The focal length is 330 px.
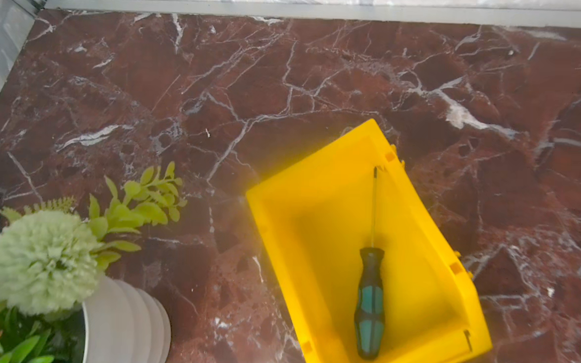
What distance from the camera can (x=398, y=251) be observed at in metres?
0.295

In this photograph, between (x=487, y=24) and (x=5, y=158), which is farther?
(x=5, y=158)

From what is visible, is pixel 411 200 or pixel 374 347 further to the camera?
pixel 374 347

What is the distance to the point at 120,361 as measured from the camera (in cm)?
27.1

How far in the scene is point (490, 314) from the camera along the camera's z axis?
25.8 cm

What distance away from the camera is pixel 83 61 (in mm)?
535

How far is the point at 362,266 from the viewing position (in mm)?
303

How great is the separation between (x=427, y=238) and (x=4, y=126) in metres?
0.621

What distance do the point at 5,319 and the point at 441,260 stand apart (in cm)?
29.2

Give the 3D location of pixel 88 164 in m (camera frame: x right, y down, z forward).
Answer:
(-0.259, -0.018, 0.466)

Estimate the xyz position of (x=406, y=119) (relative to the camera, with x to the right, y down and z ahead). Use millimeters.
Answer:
(120, -59, 335)

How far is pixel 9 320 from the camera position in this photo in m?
0.236

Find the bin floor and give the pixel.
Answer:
(415, 298)

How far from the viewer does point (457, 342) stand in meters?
0.227

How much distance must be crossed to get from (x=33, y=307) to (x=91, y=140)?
296mm

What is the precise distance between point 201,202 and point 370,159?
0.652 feet

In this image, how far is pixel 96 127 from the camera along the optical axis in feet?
1.585

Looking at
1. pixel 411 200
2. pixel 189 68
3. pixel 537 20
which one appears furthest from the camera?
pixel 189 68
